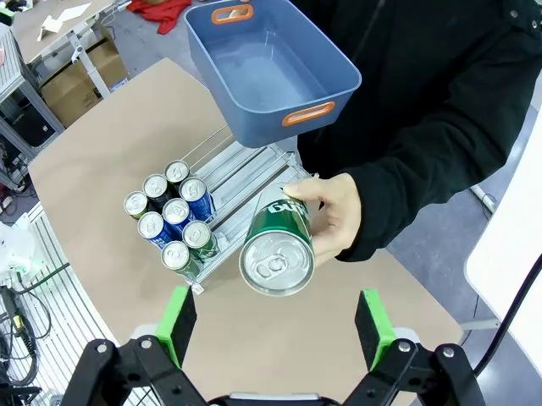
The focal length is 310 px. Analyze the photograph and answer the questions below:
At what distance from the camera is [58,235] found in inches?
26.64

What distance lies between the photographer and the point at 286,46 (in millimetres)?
526

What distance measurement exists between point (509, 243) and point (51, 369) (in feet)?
4.560

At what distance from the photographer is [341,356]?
580 millimetres

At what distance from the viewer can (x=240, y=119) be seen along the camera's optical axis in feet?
1.231

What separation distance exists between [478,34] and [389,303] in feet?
1.854

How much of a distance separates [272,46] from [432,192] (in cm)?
40.1

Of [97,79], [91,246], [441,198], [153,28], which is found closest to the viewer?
[441,198]

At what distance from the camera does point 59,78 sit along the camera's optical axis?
153.3 centimetres

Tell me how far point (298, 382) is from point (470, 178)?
50.8 centimetres

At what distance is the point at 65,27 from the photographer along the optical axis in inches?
44.35

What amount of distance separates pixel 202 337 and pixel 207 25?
0.615 meters

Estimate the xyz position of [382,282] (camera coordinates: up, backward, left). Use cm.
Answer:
(-15.9, -63.6, -25.1)

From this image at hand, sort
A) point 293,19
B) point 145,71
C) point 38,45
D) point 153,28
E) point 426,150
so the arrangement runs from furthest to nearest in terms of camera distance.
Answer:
1. point 153,28
2. point 38,45
3. point 145,71
4. point 293,19
5. point 426,150

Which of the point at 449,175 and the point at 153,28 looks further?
the point at 153,28

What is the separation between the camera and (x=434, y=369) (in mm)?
84

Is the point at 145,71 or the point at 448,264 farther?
the point at 448,264

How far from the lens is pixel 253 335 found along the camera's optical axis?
0.599 m

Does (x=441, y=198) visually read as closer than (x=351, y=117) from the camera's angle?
Yes

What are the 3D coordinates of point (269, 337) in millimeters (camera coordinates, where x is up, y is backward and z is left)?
(-263, -597, 0)

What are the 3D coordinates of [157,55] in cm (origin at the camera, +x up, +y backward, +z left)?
(123.3, -207.7, 88.8)

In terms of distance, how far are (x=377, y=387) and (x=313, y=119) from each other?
0.397 meters

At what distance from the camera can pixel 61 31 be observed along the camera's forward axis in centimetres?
111.6
